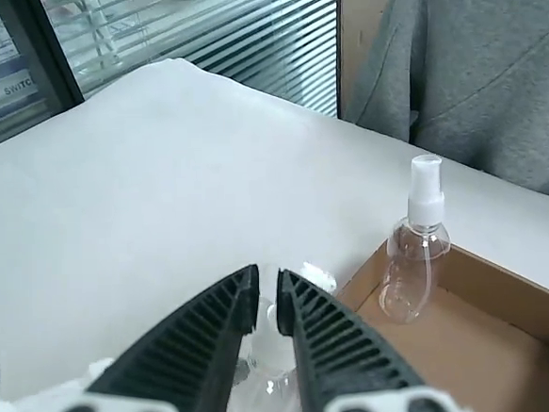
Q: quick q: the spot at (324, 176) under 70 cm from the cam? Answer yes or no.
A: Yes
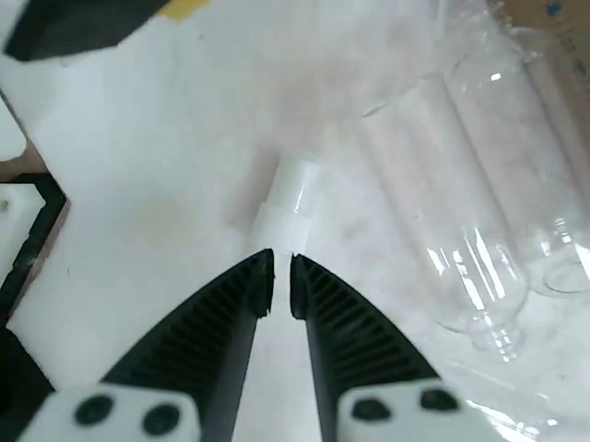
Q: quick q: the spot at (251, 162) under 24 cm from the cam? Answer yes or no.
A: Yes
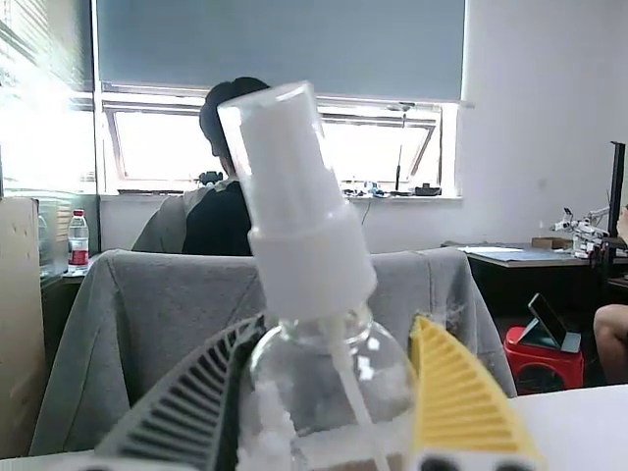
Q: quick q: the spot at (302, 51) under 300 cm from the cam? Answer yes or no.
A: Yes
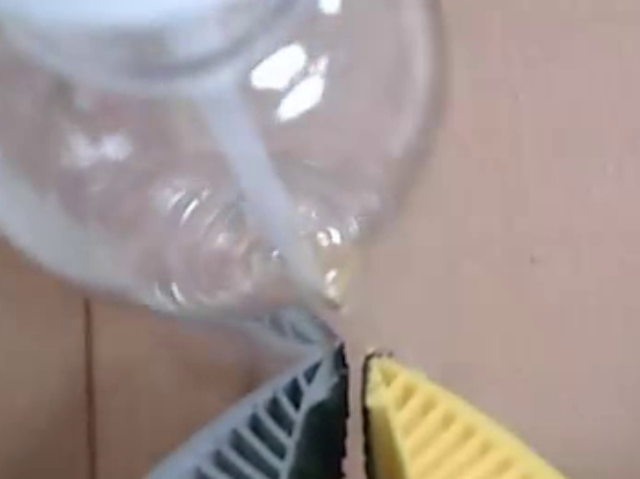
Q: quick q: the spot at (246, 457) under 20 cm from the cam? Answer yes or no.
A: Yes
